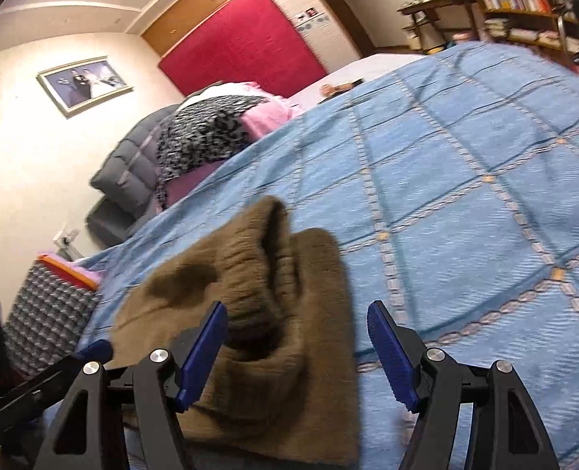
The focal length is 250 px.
- distance camera to point (405, 126): 14.3 in
- measured depth of point (232, 194): 23.1 in
- measured depth of point (362, 275): 9.1 in
- spatial distance point (232, 194) to point (362, 275): 17.0 in
- closest between point (122, 215) and point (406, 44): Point (122, 215)
- point (486, 106) camera distance: 10.2 in
